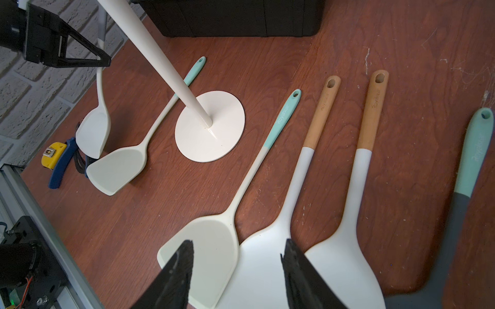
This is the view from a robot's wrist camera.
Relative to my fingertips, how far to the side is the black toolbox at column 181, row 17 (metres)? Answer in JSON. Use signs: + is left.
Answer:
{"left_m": 0.13}
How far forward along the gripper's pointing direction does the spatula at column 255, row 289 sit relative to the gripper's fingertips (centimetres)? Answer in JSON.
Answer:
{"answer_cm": 6}
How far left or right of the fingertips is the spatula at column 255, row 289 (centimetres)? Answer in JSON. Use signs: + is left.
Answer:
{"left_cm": -2}
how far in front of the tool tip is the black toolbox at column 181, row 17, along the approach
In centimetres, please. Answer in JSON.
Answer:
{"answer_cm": 39}
